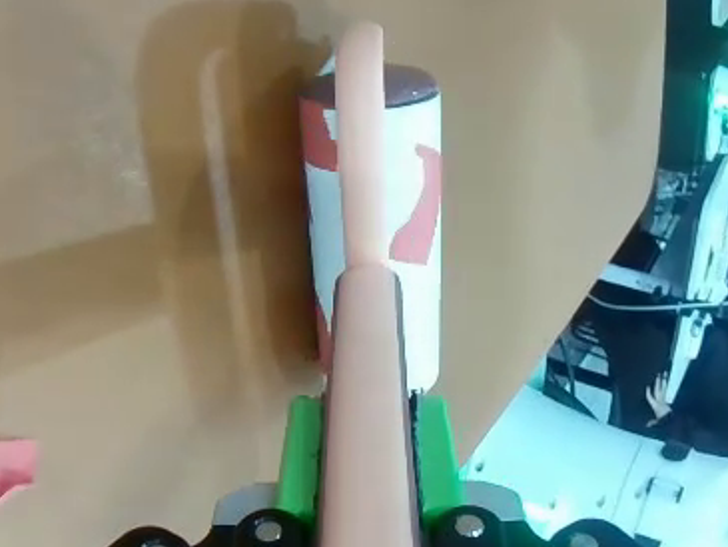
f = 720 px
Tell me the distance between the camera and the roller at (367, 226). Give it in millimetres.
It's 169 millimeters away.
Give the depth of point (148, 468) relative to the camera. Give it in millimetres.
About 197 millimeters.
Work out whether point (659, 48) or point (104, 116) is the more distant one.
Probably point (659, 48).
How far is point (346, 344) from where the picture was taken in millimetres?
Approximately 156 millimeters.
